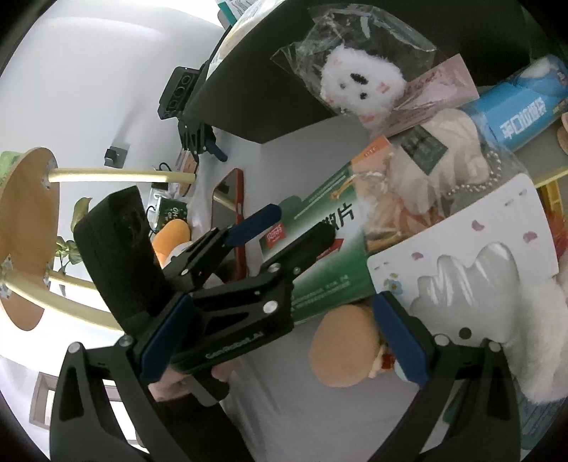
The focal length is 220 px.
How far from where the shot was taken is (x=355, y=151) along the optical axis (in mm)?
163

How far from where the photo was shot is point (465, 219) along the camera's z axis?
0.070 meters

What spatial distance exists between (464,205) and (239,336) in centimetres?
12.1

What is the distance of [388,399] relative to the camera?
104mm

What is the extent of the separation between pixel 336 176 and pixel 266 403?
0.242 m

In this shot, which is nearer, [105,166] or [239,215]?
[239,215]

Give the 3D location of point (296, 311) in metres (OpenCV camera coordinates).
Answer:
(0.008, 0.059, 0.155)

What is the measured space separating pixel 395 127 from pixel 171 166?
869mm

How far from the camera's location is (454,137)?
2.95 inches

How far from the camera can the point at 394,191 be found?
0.110 m

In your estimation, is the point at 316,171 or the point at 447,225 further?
the point at 316,171

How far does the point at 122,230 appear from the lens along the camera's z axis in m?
0.095

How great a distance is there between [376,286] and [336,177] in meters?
0.078

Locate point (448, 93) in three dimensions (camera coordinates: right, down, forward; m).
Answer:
(0.092, -0.077, 0.077)

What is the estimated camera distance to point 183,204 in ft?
1.535

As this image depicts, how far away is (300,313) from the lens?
0.151 m
